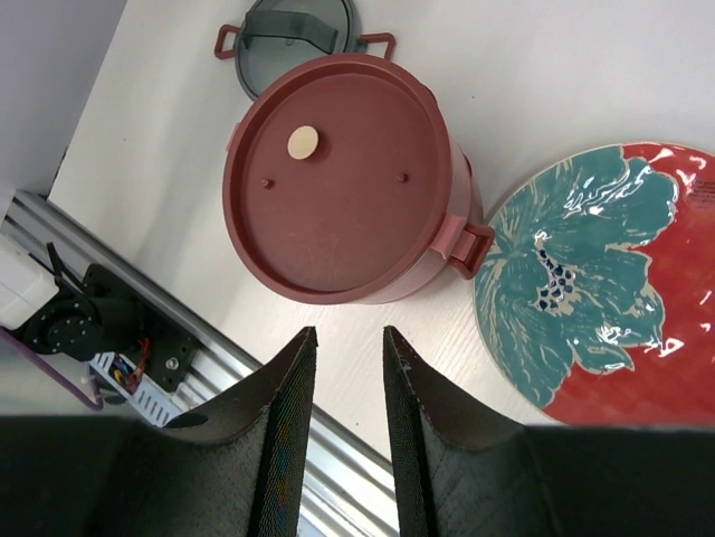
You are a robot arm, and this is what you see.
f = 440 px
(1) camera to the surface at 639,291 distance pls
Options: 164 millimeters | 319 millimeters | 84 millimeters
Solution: 319 millimeters
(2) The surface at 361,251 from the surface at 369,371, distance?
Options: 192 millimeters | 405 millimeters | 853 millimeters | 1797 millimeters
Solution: 192 millimeters
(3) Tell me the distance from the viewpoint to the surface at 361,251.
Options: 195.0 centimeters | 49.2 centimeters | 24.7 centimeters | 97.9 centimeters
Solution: 24.7 centimeters
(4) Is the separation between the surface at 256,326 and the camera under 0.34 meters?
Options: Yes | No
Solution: No
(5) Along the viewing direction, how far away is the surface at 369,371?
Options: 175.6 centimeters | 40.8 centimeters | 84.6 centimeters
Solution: 40.8 centimeters
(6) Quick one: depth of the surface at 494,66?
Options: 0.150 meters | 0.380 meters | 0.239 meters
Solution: 0.380 meters
